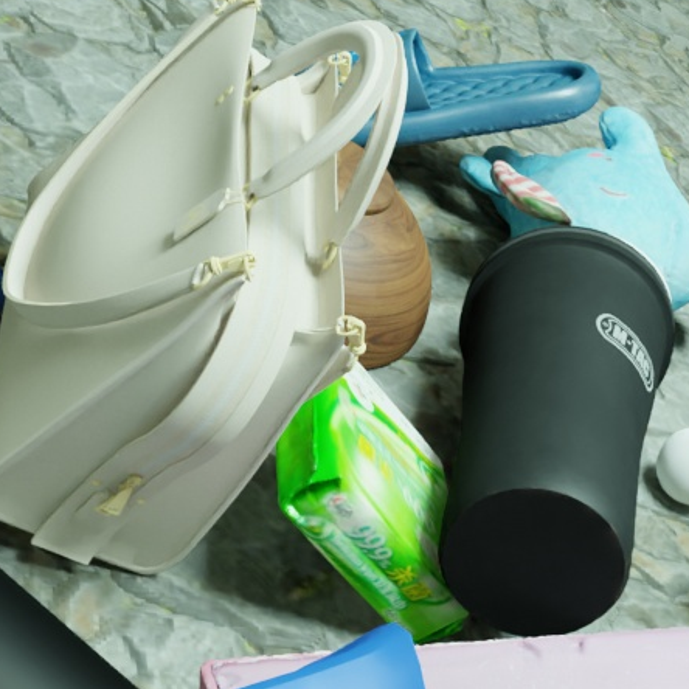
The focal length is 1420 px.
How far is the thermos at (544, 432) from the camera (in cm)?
62.3
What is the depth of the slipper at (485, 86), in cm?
81.6
